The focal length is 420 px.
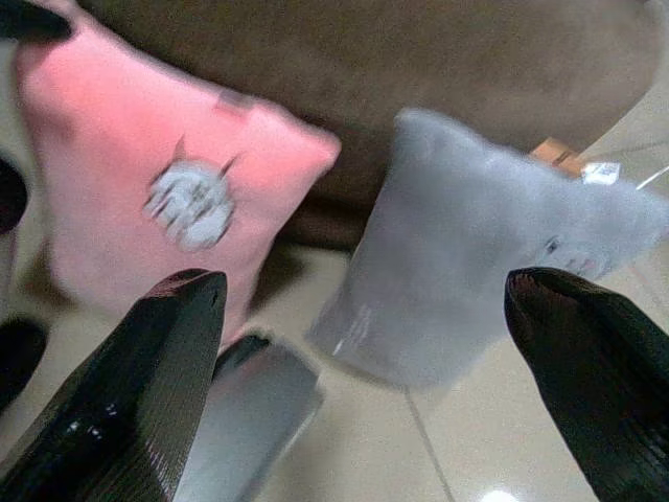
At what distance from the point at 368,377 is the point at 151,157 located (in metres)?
0.42

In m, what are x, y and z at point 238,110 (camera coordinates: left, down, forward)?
(0.078, -0.113, 0.351)

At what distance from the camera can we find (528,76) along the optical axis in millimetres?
394

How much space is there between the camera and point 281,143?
0.35 m

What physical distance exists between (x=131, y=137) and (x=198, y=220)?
8.8cm

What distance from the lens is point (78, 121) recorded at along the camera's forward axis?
34.9 cm

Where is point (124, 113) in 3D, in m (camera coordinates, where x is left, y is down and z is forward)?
(0.171, -0.110, 0.347)

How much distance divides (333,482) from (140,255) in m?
0.38

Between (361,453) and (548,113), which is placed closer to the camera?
(548,113)

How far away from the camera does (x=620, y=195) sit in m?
0.36

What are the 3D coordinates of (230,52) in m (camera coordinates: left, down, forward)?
(0.086, -0.163, 0.355)

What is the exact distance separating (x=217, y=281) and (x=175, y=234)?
1.081ft

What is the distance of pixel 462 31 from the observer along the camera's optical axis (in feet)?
1.26

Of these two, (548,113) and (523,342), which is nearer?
(523,342)

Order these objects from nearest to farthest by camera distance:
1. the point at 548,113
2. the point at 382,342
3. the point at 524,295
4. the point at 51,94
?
1. the point at 524,295
2. the point at 51,94
3. the point at 548,113
4. the point at 382,342

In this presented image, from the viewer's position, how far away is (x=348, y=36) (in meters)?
0.36

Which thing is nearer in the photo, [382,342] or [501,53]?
[501,53]

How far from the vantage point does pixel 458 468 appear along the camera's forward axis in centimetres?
58.5

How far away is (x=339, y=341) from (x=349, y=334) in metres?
0.03

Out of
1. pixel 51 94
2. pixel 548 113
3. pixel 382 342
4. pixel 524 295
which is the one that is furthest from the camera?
pixel 382 342

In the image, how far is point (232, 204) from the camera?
1.235 ft

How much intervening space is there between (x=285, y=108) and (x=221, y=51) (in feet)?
0.23

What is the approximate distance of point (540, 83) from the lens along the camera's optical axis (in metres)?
0.40
